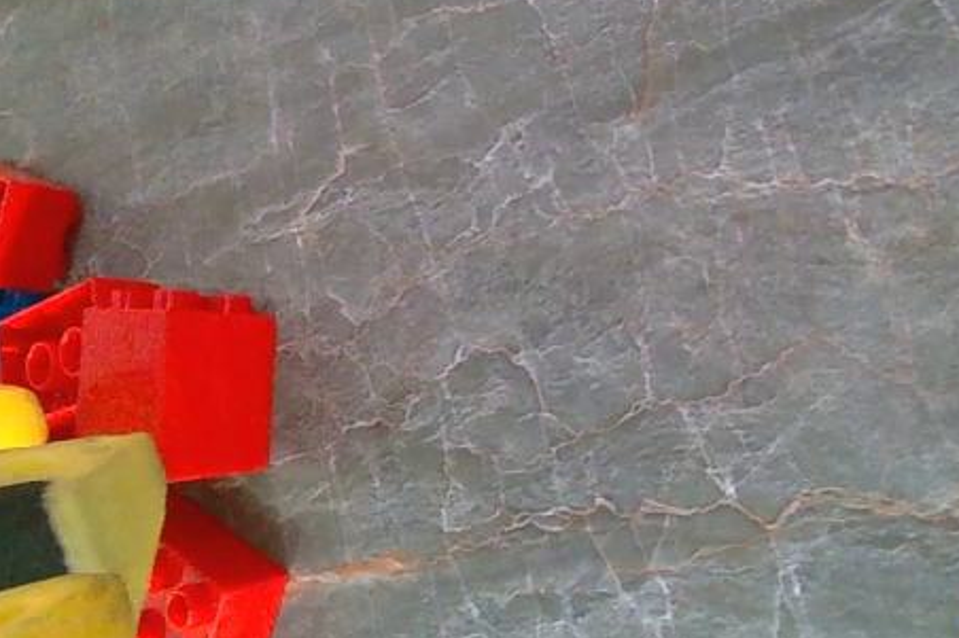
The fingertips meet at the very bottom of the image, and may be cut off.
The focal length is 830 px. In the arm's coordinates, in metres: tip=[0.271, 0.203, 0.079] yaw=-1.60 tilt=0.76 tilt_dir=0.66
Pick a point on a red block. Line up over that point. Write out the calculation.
Red block: pixel (215, 596)
Going straight down, the gripper lands at: (735, 534)
Gap right in the picture ~ -0.114 m
Gap up in the picture ~ -0.019 m
Picture right, in the arm's axes = (cos(yaw), sin(yaw)) = (cos(-1.60), sin(-1.60)) = (-0.029, -1.000)
Picture up, in the arm's axes = (-sin(yaw), cos(yaw)) = (1.000, -0.029)
Move = gap right * picture right + gap up * picture up = -0.114 * (-0.029, -1.000) + (-0.019) * (1.000, -0.029) = (-0.016, 0.115) m
New position = tip + move = (0.271, 0.203) + (-0.016, 0.115) = (0.255, 0.318) m
Length of the move = sqrt((-0.016)**2 + 0.115**2) = 0.116 m
Already lined up (within 0.02 m)? 0.116 >= 0.02, so no
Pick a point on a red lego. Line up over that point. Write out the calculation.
Red lego: pixel (179, 369)
Going straight down, the gripper lands at: (735, 534)
Gap right in the picture ~ -0.115 m
Gap up in the picture ~ 0.031 m
Picture right, in the arm's axes = (cos(yaw), sin(yaw)) = (cos(-1.60), sin(-1.60)) = (-0.029, -1.000)
Picture up, in the arm's axes = (-sin(yaw), cos(yaw)) = (1.000, -0.029)
Move = gap right * picture right + gap up * picture up = -0.115 * (-0.029, -1.000) + 0.031 * (1.000, -0.029) = (0.034, 0.114) m
New position = tip + move = (0.271, 0.203) + (0.034, 0.114) = (0.305, 0.317) m
Length of the move = sqrt(0.034**2 + 0.114**2) = 0.119 m
Already lined up (within 0.02 m)? 0.119 >= 0.02, so no
